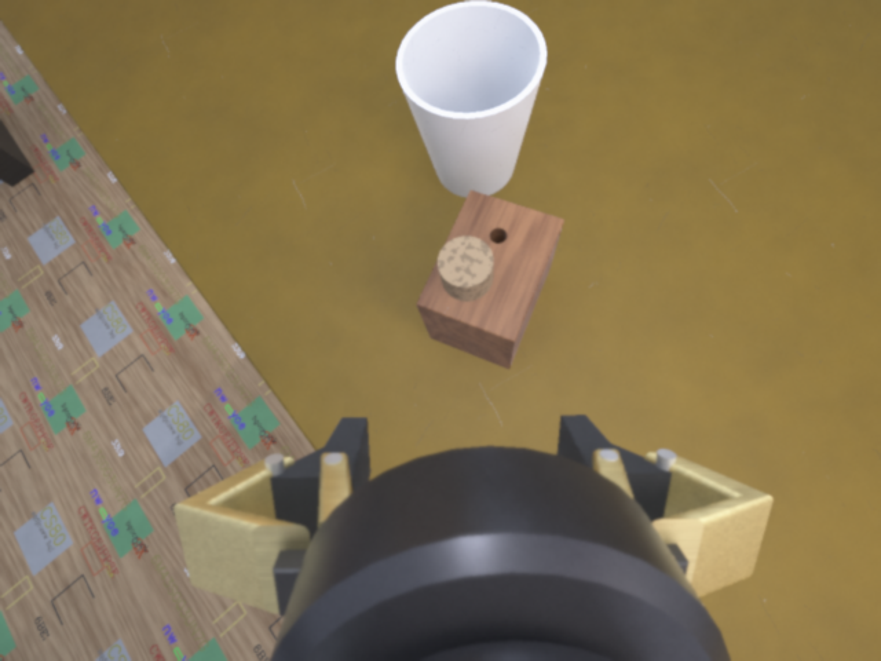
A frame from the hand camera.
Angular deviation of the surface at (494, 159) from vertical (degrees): 8°
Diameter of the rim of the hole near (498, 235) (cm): 1.0cm
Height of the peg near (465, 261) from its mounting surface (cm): 1.9cm
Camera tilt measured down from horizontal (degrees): 72°
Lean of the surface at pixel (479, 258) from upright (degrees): 90°
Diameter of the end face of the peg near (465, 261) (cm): 2.7cm
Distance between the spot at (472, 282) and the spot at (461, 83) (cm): 16.4cm
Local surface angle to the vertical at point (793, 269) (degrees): 90°
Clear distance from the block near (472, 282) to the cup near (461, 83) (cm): 2.7cm
